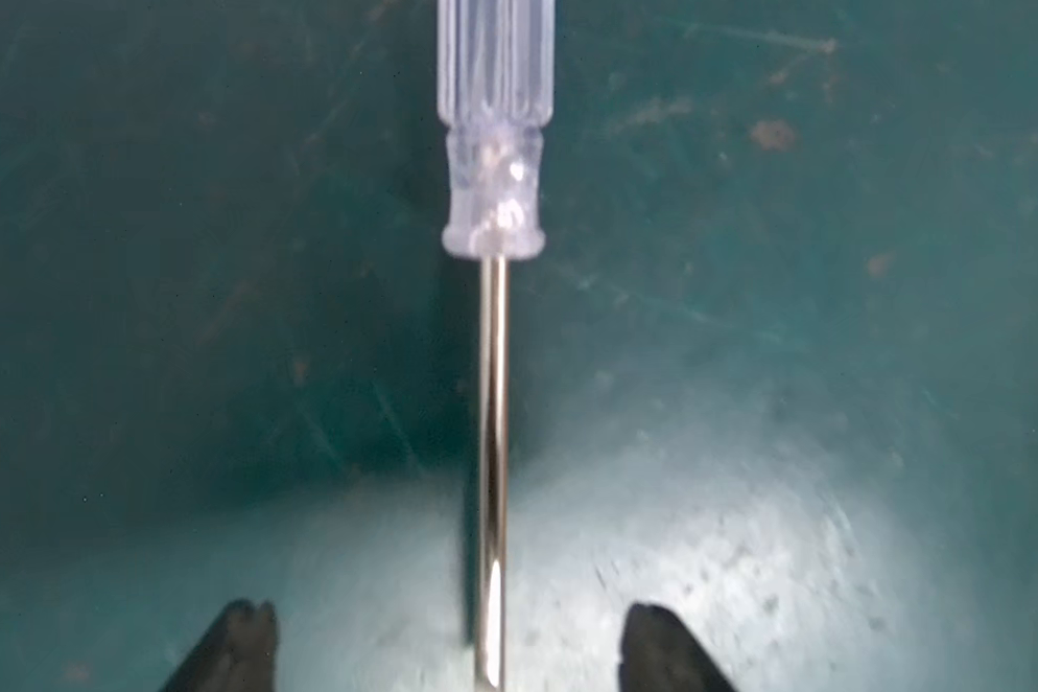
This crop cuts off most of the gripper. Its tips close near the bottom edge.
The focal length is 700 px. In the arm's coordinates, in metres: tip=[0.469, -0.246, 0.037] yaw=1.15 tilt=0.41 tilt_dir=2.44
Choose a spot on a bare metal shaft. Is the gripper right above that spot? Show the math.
Bare metal shaft: pixel (492, 546)
Going straight down, the gripper lands at: (433, 555)
Offset right in the picture ≈ 0.009 m
Offset up in the picture ≈ 0.004 m
Picture right, in the arm's axes = (cos(yaw), sin(yaw)) = (cos(1.15), sin(1.15)) = (0.408, 0.913)
Picture up, in the arm's axes = (-sin(yaw), cos(yaw)) = (-0.913, 0.408)
Move = offset right × picture right + offset up × picture up = 0.009 × (0.408, 0.913) + 0.004 × (-0.913, 0.408) = (0.000, 0.010) m
Target = tip + move = (0.469, -0.246) + (0.000, 0.010) = (0.469, -0.236) m
Distance to move = √(0.000² + 0.010²) = 0.010 m
Lined up (within 0.02 m)? 0.010 < 0.02, so yes
